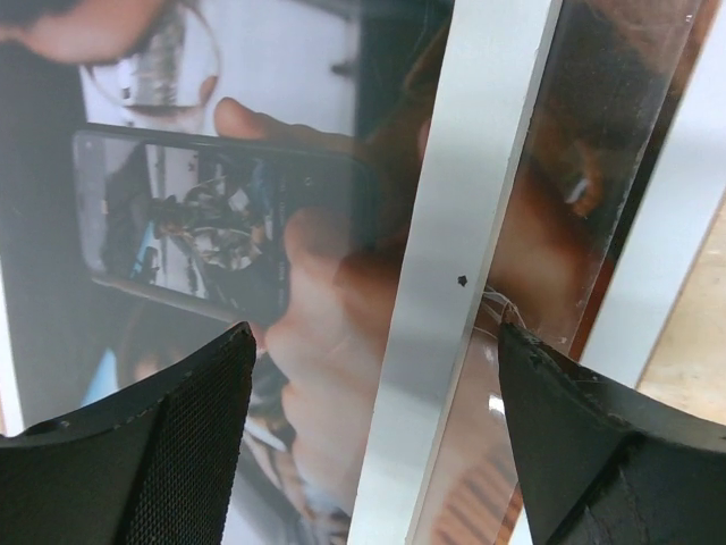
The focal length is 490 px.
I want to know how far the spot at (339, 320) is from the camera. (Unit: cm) 17.4 cm
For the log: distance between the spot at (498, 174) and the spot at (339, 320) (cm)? 7.8 cm
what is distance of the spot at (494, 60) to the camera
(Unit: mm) 118 mm
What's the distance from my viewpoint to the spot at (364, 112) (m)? 0.146 m
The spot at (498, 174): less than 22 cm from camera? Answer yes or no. Yes
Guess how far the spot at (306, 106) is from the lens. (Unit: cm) 15.4 cm
